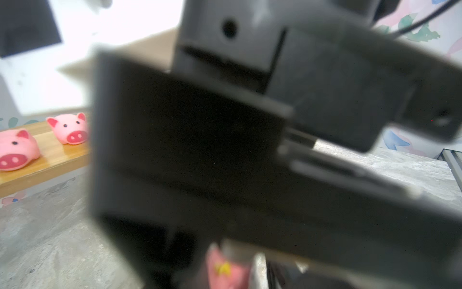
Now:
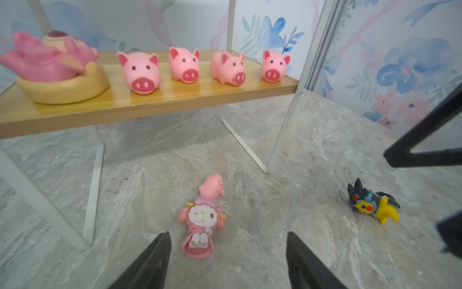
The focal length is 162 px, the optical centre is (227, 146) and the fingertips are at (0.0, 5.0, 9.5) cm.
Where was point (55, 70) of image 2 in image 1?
out of view
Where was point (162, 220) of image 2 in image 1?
out of view
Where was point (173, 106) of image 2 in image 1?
[56, 170]
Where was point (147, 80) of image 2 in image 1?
[16, 155]
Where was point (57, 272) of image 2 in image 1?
out of view
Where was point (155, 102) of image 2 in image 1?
[29, 174]
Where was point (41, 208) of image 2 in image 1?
out of view
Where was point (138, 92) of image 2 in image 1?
[6, 169]
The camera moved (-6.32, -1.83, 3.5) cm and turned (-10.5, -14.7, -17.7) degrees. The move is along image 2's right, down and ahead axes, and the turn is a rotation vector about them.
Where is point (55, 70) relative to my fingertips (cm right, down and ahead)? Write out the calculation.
In image 1: out of view, so can't triangulate
Depth ≈ 11.7 cm
Right of the camera ≈ -12.5 cm
Down from the camera ≈ -5.2 cm
Offset = (right, down, depth) - fingertips = (-12.5, -5.2, 11.7) - (0.0, 5.0, 9.5) = (-12.5, -10.2, 2.2) cm
Between the fingers? no
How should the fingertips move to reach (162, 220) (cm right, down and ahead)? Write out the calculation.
In image 1: out of view, so can't triangulate
Depth ≈ 22.9 cm
Right of the camera ≈ -9.2 cm
Down from the camera ≈ 9.7 cm
Offset = (right, down, depth) - fingertips = (-9.2, 9.7, 22.9) - (0.0, 5.0, 9.5) = (-9.2, 4.7, 13.4) cm
Between the fingers? no
